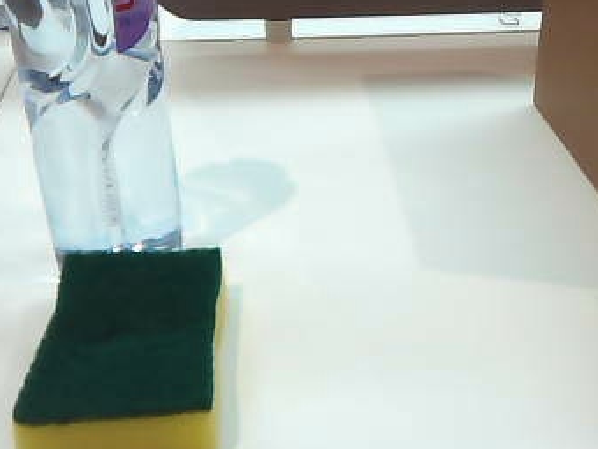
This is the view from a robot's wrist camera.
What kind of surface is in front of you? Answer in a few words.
A plain white tabletop.
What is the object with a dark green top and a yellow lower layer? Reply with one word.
Sponge
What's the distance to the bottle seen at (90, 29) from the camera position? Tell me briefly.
33.8 centimetres, roughly.
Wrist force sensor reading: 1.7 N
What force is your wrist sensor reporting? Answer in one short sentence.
My wrist force sensor reads 1.7 N.
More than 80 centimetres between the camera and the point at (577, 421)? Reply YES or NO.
NO
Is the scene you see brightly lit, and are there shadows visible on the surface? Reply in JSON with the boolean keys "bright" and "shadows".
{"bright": true, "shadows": true}
